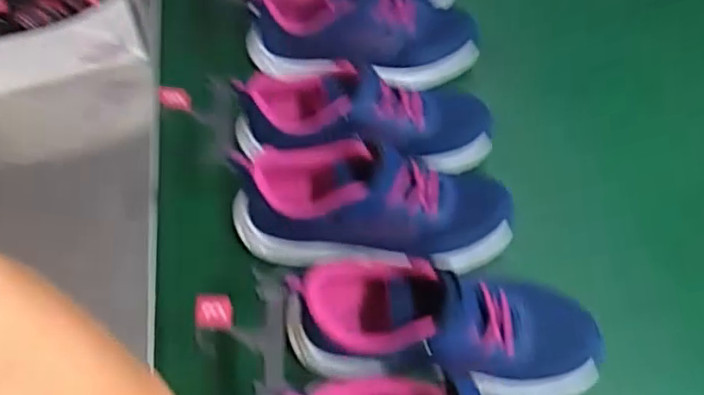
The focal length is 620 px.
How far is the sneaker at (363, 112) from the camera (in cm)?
56.8
